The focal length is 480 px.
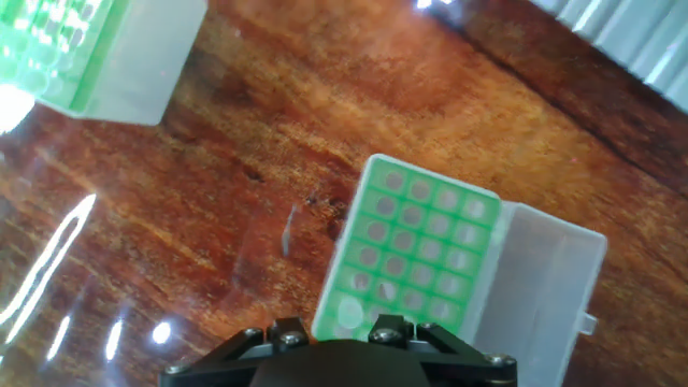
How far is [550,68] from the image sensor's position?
0.43 m

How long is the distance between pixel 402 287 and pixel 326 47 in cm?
23.0

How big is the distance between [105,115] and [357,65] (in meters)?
0.21

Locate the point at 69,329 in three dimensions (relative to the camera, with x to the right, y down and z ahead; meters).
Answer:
(-0.249, 0.126, 0.438)

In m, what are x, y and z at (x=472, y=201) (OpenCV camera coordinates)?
(0.078, 0.008, 0.304)

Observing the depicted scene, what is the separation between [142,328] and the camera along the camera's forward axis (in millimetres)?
439

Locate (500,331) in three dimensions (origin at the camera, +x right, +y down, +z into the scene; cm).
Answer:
(13.8, 12.8, 43.9)

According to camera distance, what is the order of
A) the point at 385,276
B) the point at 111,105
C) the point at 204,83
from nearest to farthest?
1. the point at 385,276
2. the point at 111,105
3. the point at 204,83

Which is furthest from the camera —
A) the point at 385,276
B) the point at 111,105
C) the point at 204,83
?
the point at 204,83

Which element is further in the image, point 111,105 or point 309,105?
point 309,105

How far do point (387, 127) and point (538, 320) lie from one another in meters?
0.22

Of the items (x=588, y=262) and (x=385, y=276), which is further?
(x=588, y=262)

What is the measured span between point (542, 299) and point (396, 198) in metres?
0.22

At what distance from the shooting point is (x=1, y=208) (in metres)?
0.43

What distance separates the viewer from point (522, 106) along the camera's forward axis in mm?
434

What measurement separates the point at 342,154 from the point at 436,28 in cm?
13.8

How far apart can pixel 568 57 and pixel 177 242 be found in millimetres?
384

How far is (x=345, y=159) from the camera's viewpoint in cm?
43.4

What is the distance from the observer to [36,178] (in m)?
0.43

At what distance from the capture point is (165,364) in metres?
0.44

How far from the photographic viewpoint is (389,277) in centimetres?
30.4

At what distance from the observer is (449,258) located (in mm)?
304

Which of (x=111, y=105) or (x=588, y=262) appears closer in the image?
(x=111, y=105)
